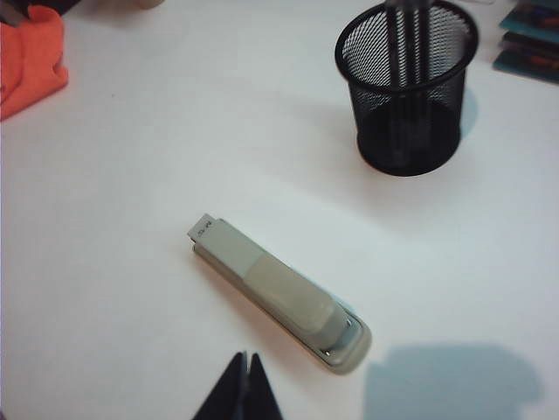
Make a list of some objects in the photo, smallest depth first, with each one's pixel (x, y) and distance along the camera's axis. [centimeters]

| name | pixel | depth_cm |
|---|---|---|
| beige stapler | [335, 336] | 23.8 |
| black mesh pen holder | [403, 68] | 27.7 |
| orange cloth | [31, 54] | 58.9 |

